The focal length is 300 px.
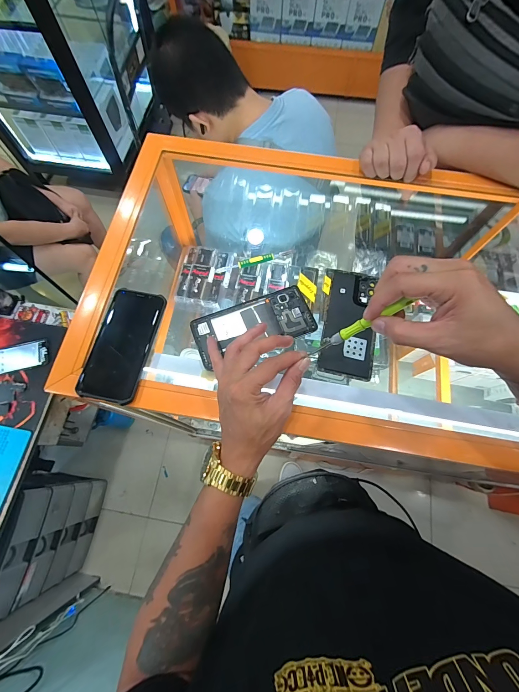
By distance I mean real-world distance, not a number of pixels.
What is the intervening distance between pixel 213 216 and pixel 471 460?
71.2 cm

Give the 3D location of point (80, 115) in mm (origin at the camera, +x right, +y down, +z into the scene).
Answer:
(-859, -1109, 1466)

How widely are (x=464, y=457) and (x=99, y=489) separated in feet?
4.461

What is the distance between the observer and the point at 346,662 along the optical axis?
228 millimetres

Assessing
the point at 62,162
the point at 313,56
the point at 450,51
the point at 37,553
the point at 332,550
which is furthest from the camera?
the point at 313,56

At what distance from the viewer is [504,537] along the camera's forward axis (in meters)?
1.243

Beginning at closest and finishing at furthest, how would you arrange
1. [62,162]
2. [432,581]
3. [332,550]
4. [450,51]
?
[432,581], [332,550], [450,51], [62,162]

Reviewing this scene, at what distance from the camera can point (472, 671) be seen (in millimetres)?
202

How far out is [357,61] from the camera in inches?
73.56

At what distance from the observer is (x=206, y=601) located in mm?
305

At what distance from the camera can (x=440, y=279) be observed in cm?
23.3

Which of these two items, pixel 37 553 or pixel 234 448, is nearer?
pixel 234 448

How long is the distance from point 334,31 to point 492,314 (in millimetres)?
2382

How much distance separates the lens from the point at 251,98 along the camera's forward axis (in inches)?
26.82

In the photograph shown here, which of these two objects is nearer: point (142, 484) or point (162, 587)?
point (162, 587)

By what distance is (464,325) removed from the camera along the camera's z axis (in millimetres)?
233

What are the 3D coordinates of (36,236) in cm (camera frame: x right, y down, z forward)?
(-78.0, -38.3, 106.7)

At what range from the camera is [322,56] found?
1913mm

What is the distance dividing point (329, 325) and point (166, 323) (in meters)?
0.422

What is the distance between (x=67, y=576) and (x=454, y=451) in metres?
1.405

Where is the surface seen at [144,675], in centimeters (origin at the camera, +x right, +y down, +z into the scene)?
(-10.5, 30.1, 27.8)

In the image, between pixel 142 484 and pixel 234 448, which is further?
pixel 142 484

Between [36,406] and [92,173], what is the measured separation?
1.617 m
